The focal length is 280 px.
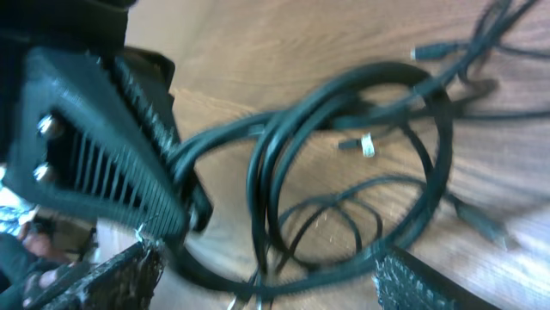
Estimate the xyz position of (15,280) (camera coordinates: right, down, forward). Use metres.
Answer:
(-1.152, 0.568, 1.242)

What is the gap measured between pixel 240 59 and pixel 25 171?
1.501 feet

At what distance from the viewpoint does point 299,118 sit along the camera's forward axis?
0.080m

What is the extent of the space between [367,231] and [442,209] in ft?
0.181

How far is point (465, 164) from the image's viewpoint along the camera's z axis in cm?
18.8

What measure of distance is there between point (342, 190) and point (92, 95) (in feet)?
0.671

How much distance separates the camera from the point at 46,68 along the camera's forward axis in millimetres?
91

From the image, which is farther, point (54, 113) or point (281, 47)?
point (281, 47)

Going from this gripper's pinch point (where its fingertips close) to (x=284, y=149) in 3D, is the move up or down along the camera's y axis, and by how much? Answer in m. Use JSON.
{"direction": "up", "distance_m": 0.036}

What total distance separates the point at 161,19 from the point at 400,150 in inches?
29.65

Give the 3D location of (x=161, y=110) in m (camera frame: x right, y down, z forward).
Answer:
(-0.044, -0.017, 0.111)

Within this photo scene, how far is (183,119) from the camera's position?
61.0 cm

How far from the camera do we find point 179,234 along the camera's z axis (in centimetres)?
9.3

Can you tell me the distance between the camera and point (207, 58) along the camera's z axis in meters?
0.668

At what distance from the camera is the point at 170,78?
16.3 cm

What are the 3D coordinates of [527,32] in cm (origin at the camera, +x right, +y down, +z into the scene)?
(18.0, -8.5, 19.5)

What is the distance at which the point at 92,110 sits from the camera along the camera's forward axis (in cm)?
9.2

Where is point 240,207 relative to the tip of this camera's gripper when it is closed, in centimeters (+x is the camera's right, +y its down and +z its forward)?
(-4.0, 3.2, 24.6)

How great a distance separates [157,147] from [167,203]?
2.3 cm

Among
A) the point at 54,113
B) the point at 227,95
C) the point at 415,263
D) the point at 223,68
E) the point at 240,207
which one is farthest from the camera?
the point at 223,68

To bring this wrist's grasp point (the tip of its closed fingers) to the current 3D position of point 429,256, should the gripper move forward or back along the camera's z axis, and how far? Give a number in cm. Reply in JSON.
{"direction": "forward", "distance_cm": 8.6}

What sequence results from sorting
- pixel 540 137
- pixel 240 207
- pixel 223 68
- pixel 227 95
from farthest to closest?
pixel 223 68 > pixel 227 95 > pixel 240 207 > pixel 540 137

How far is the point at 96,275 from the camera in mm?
68

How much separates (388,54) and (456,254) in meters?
0.192

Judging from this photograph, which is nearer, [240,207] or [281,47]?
[240,207]

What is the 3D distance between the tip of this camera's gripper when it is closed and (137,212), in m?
0.049

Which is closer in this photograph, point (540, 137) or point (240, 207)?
point (540, 137)
